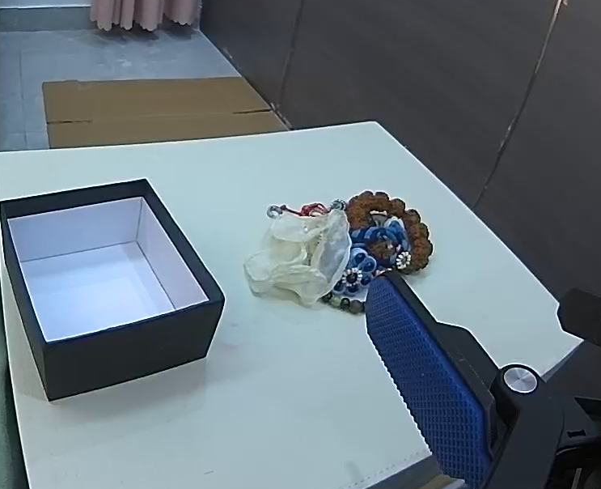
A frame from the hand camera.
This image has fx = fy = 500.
Which sits further from the lens, point [231, 367] or point [74, 160]?
A: point [74, 160]
B: point [231, 367]
A: point [74, 160]

If you measured from the camera, how much farther would point [439, 73] be than point [192, 355]?
A: 0.638 m
B: 1.287 m
C: 2.597 m
D: 5.239 m
A: 0.638 m

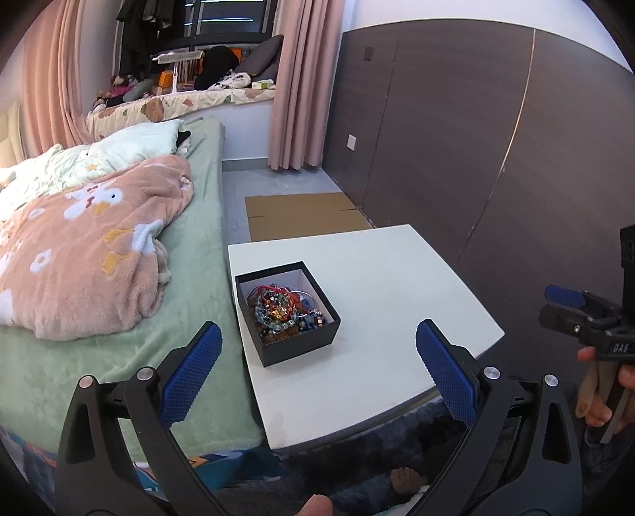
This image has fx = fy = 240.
Which sits further from the lens, point [270, 102] or point [235, 219]?
A: point [235, 219]
B: point [270, 102]
B: point [270, 102]

If you measured from the camera, how much farther would point [329, 190] be than point [387, 96]?
A: 0.640 m
B: 1.403 m
C: 3.074 m
A: 0.640 m

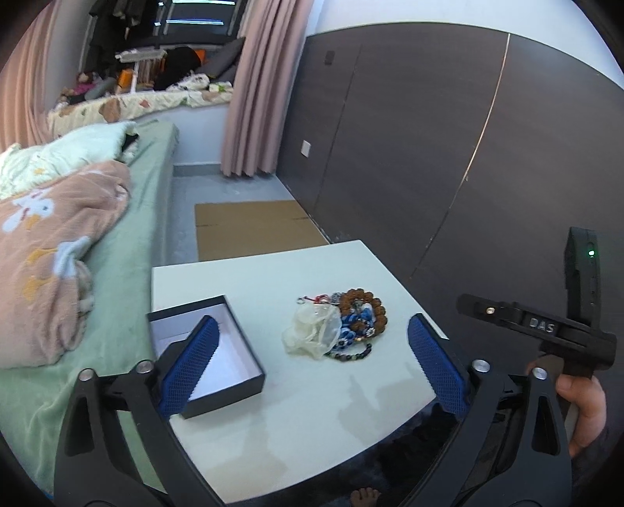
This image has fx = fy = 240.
Which sits further from the lens, point [170, 335] or point [299, 211]?
A: point [299, 211]
B: point [170, 335]
A: point [299, 211]

If you measured from the camera, how much farther would point [298, 212] be than point [387, 259]?
A: 0.555 m
B: 0.323 m
A: 0.555 m

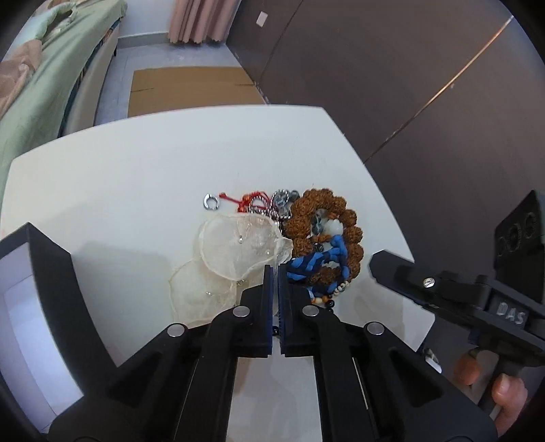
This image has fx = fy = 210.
Which sits further from the lens, point [193, 265] or point [382, 208]?
A: point [193, 265]
B: point [382, 208]
B: point [382, 208]

If you measured from the camera, how much farther would point [232, 166] be than point [108, 238]?
A: 0.068 m
B: 0.039 m
C: 0.022 m
D: 0.013 m
A: 0.068 m

